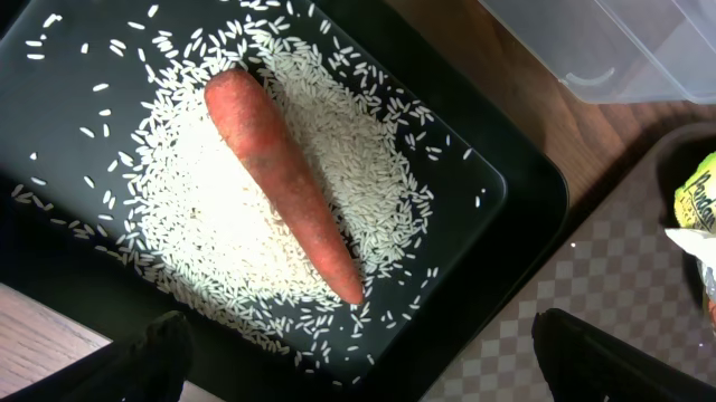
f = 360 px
A point one quarter of the way from the yellow-green wrapper toward the carrot lies on which side of the yellow-green wrapper, right or left? -> left
To carry the yellow-green wrapper over to the carrot, should the arm head toward the left side of the frame? -> yes
In a top-to-bottom list of what's in the photo, would the yellow-green wrapper be placed after the carrot? -> yes
Looking at this photo directly, which side of the picture is the black tray seen at (x=60, y=274) on, right or left? -> left
